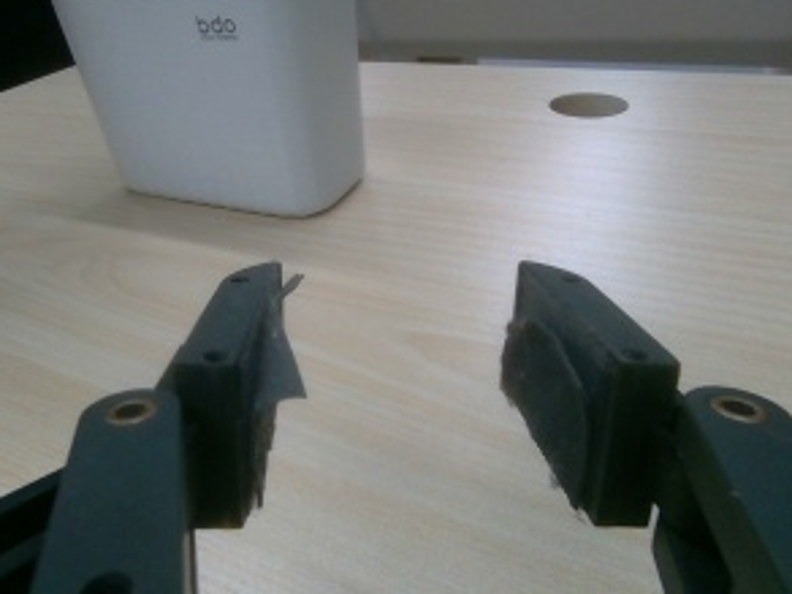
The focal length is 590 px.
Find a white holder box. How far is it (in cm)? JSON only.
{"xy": [212, 44], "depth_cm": 25.5}
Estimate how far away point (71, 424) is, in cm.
19.8
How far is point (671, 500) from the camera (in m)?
0.07
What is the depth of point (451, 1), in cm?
157.4
